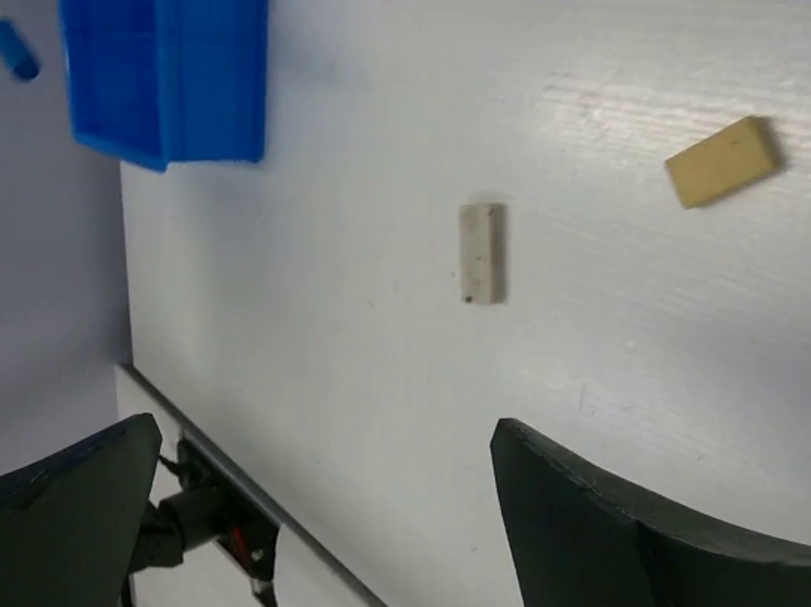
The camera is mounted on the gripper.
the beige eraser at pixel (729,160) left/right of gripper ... right
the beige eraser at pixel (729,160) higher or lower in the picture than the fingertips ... higher
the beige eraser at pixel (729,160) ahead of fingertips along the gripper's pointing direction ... 0.117 m
